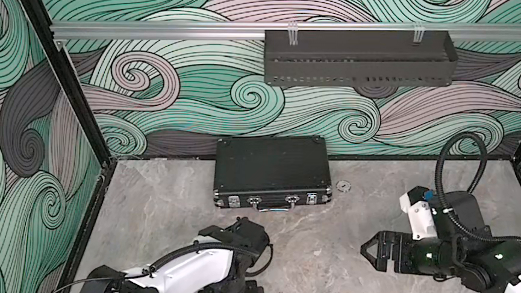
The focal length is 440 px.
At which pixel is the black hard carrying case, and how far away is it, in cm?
(280, 175), 113.1 cm
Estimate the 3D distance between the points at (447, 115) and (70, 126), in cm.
98.4
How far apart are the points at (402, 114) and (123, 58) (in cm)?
72.1
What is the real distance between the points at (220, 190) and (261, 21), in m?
0.41
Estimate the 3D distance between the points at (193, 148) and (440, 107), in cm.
68.9
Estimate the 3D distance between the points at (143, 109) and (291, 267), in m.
0.58
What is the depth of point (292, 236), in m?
1.07
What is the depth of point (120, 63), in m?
1.06
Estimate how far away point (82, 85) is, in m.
1.10
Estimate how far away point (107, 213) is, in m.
1.11
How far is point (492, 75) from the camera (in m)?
1.08
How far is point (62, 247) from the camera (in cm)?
106.9
